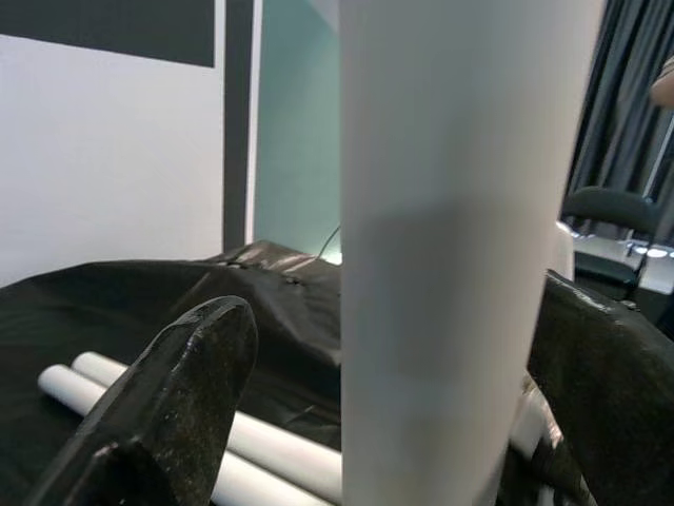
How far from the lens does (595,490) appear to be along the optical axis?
0.070 m

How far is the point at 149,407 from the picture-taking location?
6.0 centimetres

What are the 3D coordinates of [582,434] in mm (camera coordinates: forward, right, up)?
(73, 41, -31)

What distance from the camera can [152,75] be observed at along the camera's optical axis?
565 mm

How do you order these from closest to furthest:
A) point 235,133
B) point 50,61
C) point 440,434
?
point 440,434, point 50,61, point 235,133

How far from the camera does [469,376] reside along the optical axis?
0.075 meters

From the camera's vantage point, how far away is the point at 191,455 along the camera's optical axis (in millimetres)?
66

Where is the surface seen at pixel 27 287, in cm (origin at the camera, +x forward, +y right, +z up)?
(48.4, -37.0, -3.4)

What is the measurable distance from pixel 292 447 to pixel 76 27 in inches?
19.95

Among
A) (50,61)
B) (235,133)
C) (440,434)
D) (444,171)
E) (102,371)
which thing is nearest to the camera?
(444,171)

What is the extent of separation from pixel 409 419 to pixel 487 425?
1.5cm

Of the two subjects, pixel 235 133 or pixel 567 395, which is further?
pixel 235 133

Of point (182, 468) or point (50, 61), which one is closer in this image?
point (182, 468)

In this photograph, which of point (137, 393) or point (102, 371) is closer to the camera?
point (137, 393)

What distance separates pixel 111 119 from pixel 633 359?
2.026 ft

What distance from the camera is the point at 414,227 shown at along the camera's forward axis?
0.066 meters

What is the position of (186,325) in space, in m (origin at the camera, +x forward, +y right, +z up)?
(0.080, -0.030, -0.013)

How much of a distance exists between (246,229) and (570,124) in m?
0.757

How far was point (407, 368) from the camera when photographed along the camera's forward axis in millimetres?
76

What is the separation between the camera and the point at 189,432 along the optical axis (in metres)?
0.066

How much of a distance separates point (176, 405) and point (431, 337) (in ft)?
0.139

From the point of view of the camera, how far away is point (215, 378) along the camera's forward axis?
0.252 feet
